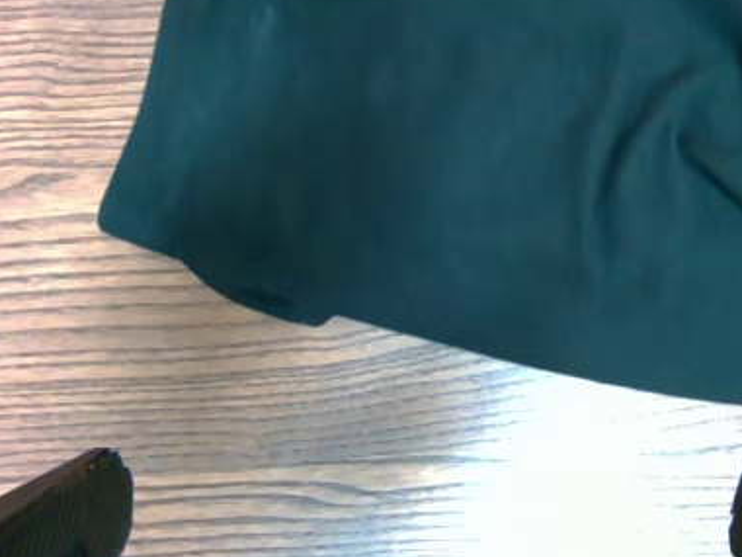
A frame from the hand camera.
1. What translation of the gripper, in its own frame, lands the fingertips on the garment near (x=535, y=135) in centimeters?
right by 4.0 / up by 0.7 / forward by 17.4
